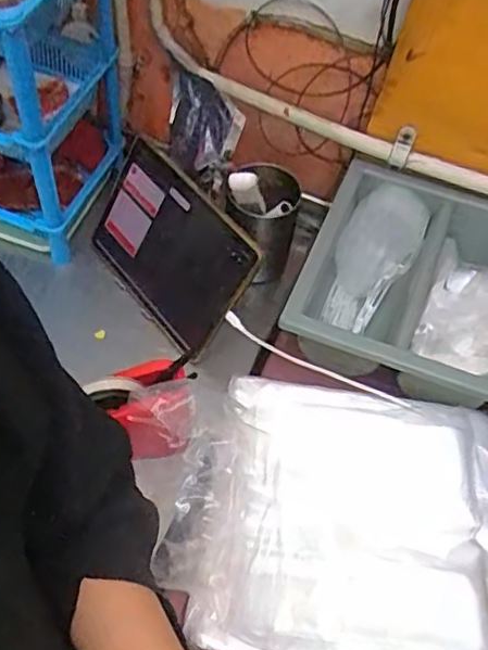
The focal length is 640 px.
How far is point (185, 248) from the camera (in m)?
0.823
